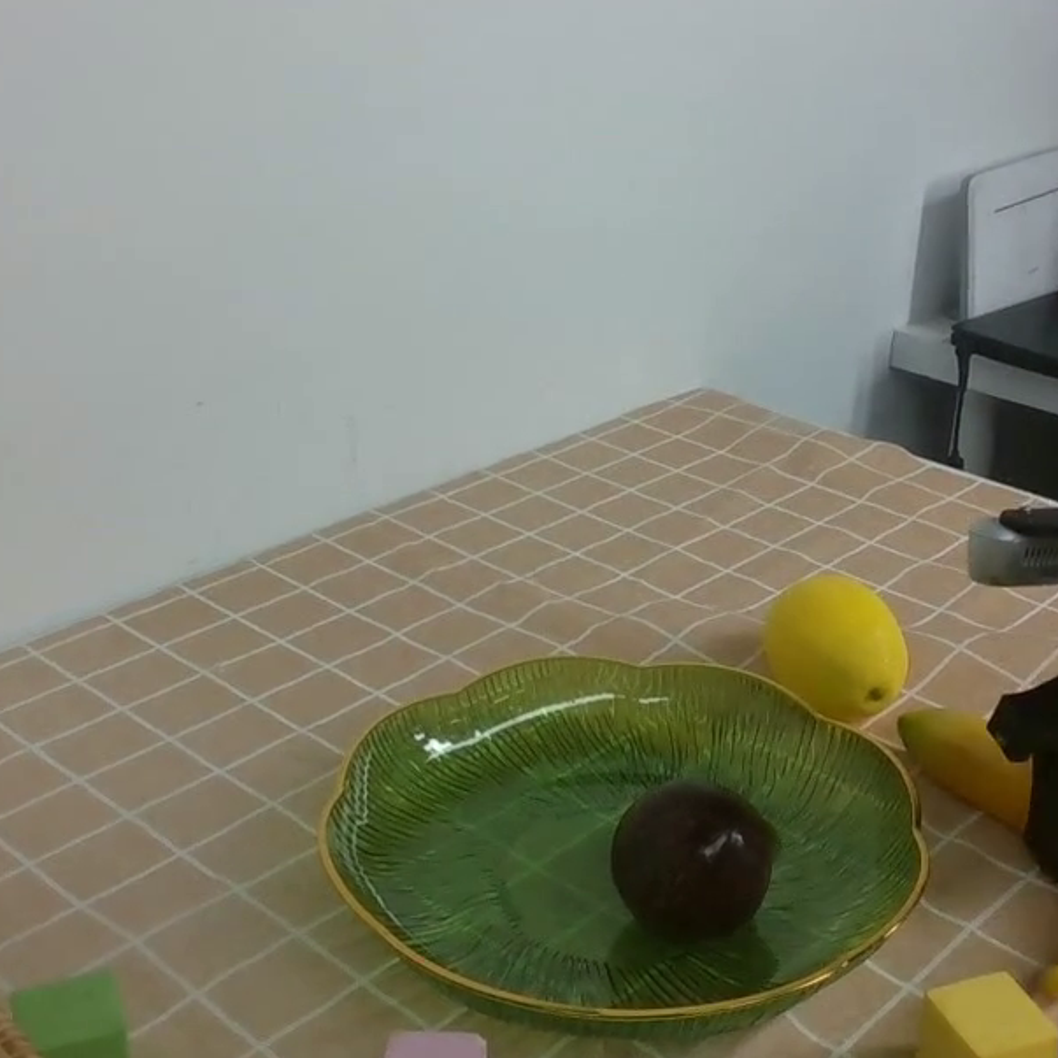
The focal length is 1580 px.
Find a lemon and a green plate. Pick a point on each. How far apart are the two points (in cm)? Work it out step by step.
Lemon: pixel (834, 644), depth ≈ 73.7 cm
Green plate: pixel (490, 779), depth ≈ 69.6 cm
Offset across the image ≈ 16.8 cm
Depth offset = 73.7 - 69.6 = 4.1 cm
Distance = √(offset across the image² + depth offset²) = √(16.8² + 4.1²) = 17.3 cm
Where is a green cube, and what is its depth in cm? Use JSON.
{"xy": [69, 1016], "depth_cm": 52.0}
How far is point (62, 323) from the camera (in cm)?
76.9
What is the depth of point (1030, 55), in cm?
135.3
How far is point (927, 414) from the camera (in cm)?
143.2
